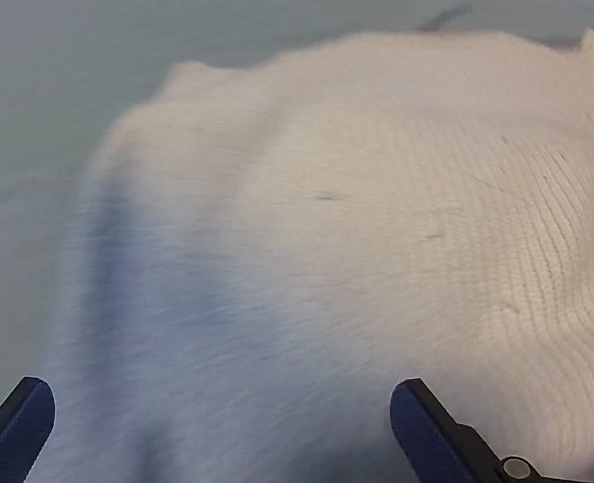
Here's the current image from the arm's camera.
**Compare the depth of the spot at (76, 434) and the spot at (86, 217); which is closer to the camera?**
spot at (76, 434)

**From the camera's point of view, is the spot at (56, 289) or the spot at (10, 77) farther away?**
spot at (10, 77)

**Between the spot at (76, 434) and the spot at (192, 78), what's the distance? Answer in cm.**
26.9

